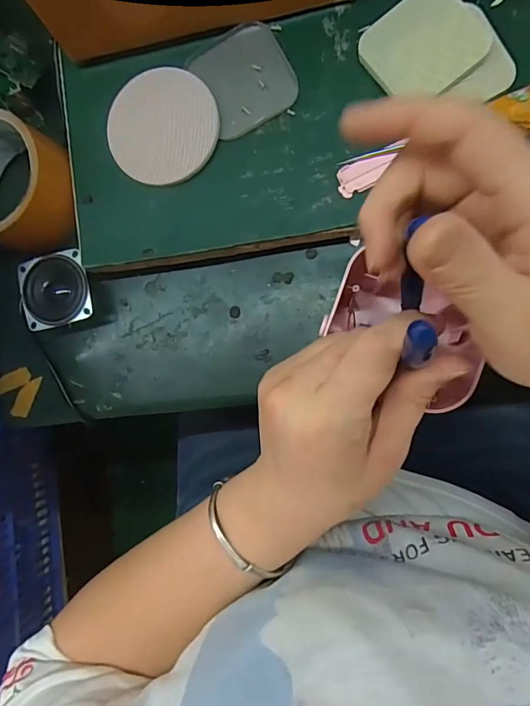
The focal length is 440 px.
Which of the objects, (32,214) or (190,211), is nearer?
(190,211)

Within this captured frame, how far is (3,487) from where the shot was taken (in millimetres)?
768

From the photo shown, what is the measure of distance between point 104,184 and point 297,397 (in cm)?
22.2

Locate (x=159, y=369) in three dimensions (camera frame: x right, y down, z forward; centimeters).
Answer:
(-7.9, 1.3, 32.9)

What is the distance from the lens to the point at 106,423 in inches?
38.63

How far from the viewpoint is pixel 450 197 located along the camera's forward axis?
0.18 meters

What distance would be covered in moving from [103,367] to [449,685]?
0.28 m

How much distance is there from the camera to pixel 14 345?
0.36 m

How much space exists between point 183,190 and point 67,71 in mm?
125

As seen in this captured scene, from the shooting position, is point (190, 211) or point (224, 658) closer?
point (224, 658)

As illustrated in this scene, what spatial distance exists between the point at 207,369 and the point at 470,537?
217 millimetres

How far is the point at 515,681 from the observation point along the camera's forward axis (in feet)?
0.62

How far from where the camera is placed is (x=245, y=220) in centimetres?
29.5

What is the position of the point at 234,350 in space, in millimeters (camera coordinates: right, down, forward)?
(-22, -2, 324)

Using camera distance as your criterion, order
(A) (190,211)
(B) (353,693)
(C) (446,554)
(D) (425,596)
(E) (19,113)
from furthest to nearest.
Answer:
(E) (19,113)
(A) (190,211)
(C) (446,554)
(D) (425,596)
(B) (353,693)

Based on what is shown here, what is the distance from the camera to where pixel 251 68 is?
29.7 centimetres

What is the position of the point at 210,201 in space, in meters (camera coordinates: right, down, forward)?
(-0.037, -0.104, 0.301)

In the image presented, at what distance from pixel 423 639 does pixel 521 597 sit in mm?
55

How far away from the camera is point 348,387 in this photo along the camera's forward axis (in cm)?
18.2

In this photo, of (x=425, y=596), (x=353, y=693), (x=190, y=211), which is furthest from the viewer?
(x=190, y=211)

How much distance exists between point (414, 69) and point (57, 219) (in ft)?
0.92

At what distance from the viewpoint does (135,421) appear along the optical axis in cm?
104.3
